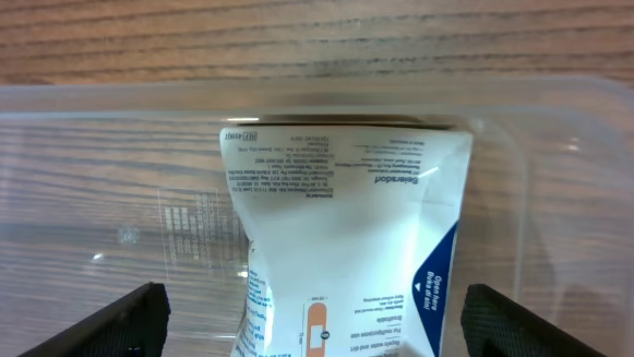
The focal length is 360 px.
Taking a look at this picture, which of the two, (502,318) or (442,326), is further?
(442,326)

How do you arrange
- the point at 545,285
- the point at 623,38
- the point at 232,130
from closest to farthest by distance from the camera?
the point at 232,130 < the point at 623,38 < the point at 545,285

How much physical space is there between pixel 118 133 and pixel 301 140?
0.341ft

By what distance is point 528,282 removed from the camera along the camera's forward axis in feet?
0.558

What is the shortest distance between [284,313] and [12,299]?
0.169 m

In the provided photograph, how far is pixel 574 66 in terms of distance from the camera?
14.8 cm

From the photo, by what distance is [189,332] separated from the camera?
0.187 metres

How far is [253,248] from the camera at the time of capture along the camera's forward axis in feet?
0.406

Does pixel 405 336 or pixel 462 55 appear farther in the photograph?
pixel 462 55

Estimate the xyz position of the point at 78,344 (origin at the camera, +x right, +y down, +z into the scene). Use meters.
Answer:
(-0.043, 0.030, 0.062)

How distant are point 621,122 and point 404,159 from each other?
0.110 m

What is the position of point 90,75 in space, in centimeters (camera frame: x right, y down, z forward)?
(-10.6, -4.8, 16.1)

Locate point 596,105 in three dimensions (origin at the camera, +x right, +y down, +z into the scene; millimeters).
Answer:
(119, -31, 151)

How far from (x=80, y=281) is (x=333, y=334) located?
0.469 feet

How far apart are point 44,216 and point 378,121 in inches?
6.85

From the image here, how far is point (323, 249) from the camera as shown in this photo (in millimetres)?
122

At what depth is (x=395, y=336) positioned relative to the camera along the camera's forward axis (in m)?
0.130

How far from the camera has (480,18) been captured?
0.482 feet

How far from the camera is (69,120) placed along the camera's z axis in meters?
0.165

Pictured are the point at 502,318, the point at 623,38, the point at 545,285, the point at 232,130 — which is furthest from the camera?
the point at 545,285

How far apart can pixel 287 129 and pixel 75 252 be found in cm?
14.5

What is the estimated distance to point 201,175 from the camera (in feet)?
0.548

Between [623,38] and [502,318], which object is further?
[623,38]
